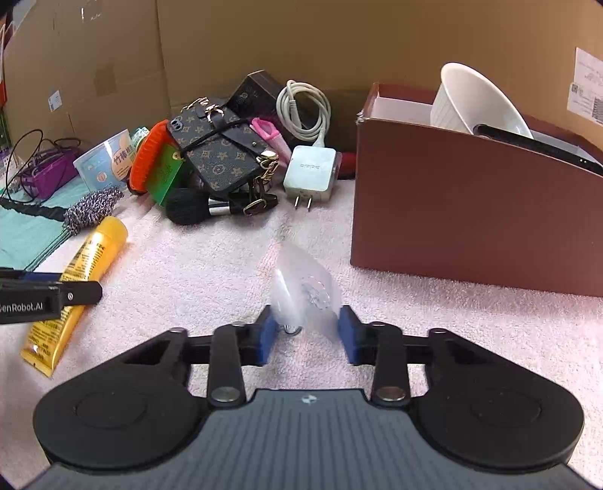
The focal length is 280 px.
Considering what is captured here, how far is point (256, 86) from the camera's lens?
26.5 centimetres

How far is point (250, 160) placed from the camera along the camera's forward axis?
0.24 m

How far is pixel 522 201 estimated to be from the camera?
12.7 centimetres

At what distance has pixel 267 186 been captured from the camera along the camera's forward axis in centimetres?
26.9

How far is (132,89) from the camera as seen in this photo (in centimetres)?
34.5

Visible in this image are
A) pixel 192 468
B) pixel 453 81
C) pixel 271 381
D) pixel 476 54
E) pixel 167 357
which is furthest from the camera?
pixel 476 54

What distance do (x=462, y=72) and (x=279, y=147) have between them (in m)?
0.18

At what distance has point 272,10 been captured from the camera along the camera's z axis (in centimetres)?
23.9

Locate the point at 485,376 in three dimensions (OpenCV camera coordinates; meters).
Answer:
(0.045, 0.033, 0.057)

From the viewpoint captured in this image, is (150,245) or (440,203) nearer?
(440,203)

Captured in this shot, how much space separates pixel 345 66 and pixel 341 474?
1.116ft

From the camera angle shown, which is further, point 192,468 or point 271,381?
point 271,381

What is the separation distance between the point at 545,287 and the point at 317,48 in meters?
0.33

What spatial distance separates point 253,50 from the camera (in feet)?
0.91

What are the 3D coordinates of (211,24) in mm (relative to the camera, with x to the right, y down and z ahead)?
(-126, -292, 263)

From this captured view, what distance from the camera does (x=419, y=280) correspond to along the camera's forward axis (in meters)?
0.19

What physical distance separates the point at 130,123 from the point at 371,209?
0.46 m

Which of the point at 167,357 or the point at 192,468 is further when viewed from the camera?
the point at 167,357

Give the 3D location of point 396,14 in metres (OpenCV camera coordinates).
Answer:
(0.095, -0.256, 0.216)

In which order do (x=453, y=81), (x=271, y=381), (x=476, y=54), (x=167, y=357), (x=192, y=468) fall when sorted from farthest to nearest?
(x=476, y=54)
(x=453, y=81)
(x=271, y=381)
(x=167, y=357)
(x=192, y=468)

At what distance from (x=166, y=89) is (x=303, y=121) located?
0.782ft

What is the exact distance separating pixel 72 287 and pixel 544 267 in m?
0.35

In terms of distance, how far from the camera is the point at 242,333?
0.09 m
